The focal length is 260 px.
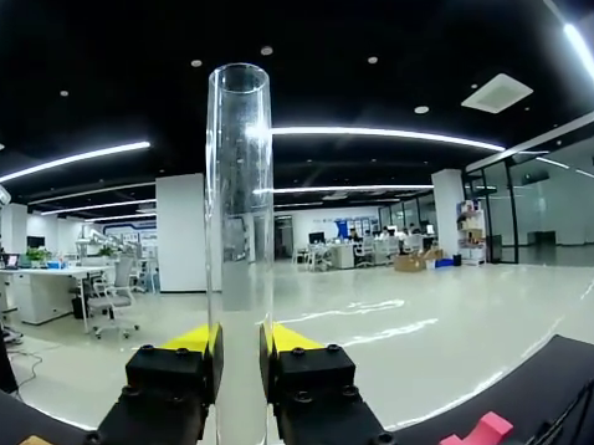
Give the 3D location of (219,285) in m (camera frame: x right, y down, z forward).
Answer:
(-0.026, 0.021, 0.083)

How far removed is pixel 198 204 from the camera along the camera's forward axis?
462.9 centimetres

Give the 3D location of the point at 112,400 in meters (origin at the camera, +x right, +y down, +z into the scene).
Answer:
(-1.126, 1.175, 1.083)

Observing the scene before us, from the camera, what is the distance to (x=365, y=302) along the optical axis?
11.640 feet

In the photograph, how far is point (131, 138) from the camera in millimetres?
2956

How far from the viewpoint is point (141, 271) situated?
4.508 metres

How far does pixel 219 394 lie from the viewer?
76 millimetres

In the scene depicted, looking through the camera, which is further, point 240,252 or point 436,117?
point 436,117

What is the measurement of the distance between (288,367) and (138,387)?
47 mm

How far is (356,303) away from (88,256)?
14.125ft

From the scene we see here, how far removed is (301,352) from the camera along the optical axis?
0.266 ft

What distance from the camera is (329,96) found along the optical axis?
3.069 metres

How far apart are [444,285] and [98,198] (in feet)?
23.717

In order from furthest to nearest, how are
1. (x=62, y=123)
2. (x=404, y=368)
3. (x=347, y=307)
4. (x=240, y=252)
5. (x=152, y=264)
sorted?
(x=152, y=264), (x=347, y=307), (x=62, y=123), (x=404, y=368), (x=240, y=252)

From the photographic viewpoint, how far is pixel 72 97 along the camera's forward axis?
177.6 centimetres

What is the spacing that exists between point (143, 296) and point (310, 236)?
3.670 m

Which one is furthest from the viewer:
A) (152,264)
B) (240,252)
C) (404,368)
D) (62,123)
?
(152,264)

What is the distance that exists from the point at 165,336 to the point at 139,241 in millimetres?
3037

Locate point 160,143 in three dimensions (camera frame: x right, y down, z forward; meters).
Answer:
(-1.936, -1.182, 3.337)

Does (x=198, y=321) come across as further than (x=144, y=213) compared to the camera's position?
No

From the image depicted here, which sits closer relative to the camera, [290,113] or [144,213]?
[290,113]

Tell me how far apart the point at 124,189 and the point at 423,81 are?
5785mm

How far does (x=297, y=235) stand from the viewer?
5805 millimetres
